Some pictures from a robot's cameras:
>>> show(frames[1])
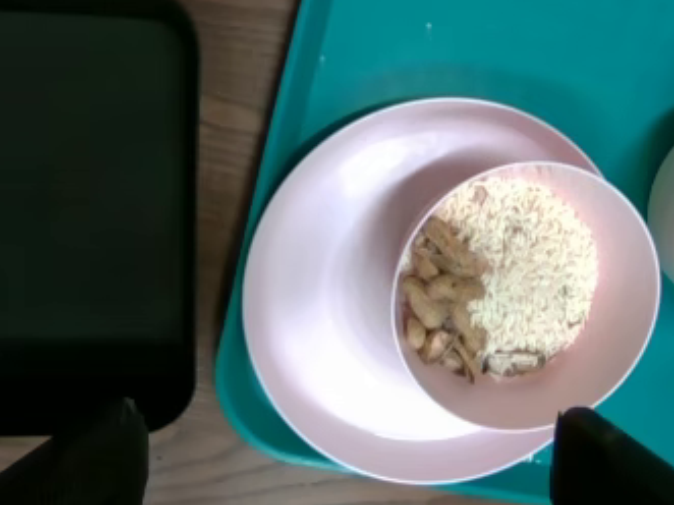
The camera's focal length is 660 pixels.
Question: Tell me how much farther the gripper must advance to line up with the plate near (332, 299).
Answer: About 19.0 centimetres

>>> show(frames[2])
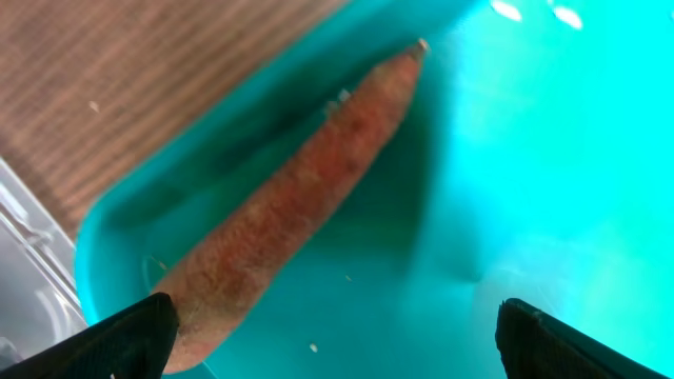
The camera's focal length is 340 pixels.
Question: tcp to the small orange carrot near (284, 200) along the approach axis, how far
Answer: About 1.5 centimetres

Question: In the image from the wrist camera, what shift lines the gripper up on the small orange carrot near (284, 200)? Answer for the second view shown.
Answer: Left 1.4 centimetres, up 2.7 centimetres

